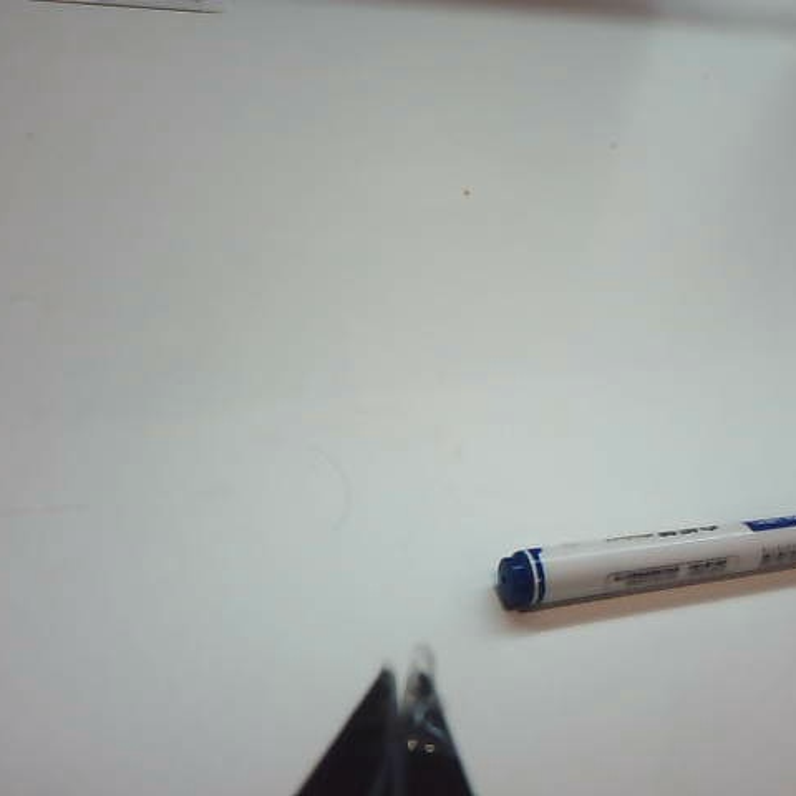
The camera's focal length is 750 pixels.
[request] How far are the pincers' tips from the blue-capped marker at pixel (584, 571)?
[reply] 0.121 metres.
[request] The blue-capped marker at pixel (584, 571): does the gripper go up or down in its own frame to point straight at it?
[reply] Down.
